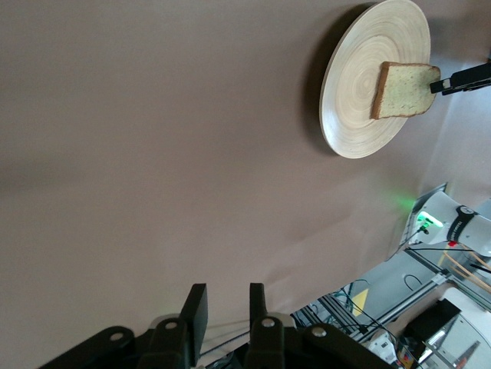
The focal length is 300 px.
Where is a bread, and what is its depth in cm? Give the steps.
Location: (404, 95)
Opposite edges: (404, 116), (407, 63)
Span in pixels = √((407 - 404)² + (116 - 63)²) = 53 px
Physical span ≈ 11.8 cm
Depth = focal length × physical span / span in pixels = 300 × 11.8 / 53 = 66.8 cm
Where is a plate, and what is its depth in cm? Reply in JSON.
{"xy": [391, 32], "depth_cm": 55.2}
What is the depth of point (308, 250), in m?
0.818
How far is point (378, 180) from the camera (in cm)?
83.2
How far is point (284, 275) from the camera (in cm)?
81.3
